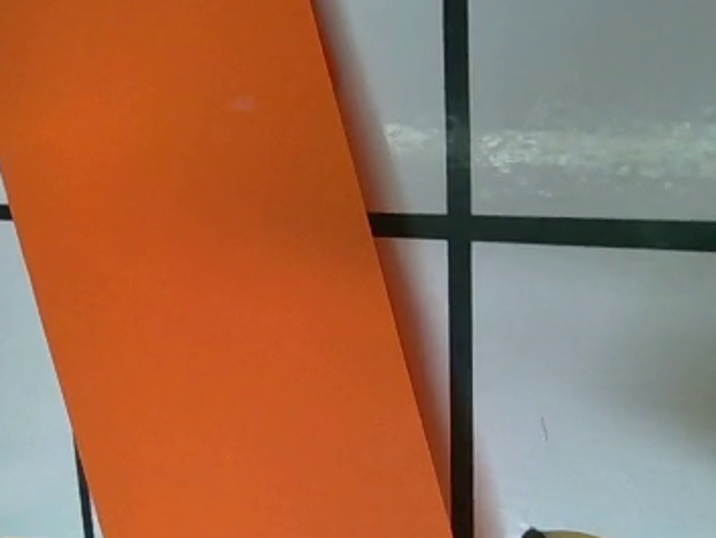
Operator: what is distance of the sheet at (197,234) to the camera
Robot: 154 mm.
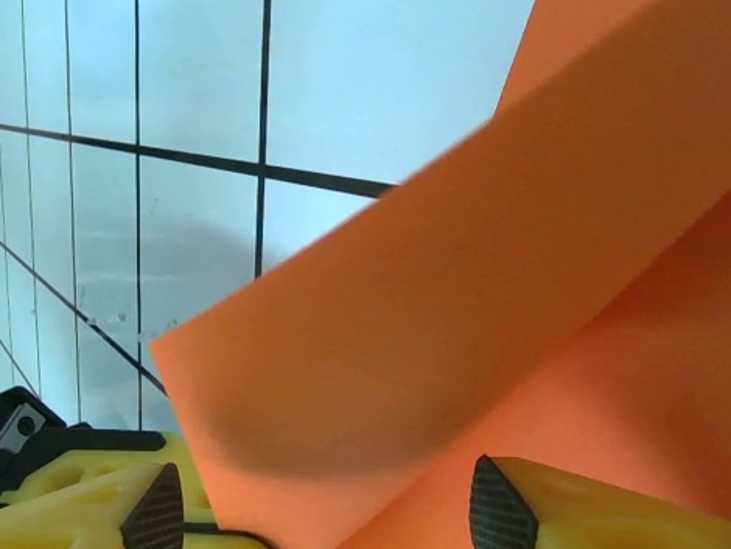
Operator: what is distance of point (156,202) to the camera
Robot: 246 mm.
